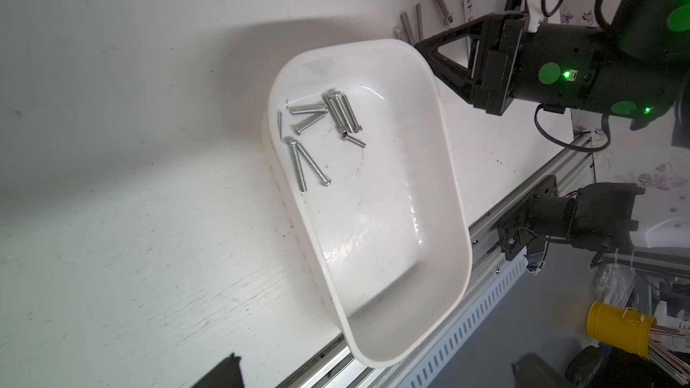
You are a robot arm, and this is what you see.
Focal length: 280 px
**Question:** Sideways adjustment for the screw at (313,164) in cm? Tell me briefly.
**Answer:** Just about 6.2 centimetres left.

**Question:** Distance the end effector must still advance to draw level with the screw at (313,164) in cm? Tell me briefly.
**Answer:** Roughly 17.9 centimetres ahead of the tips.

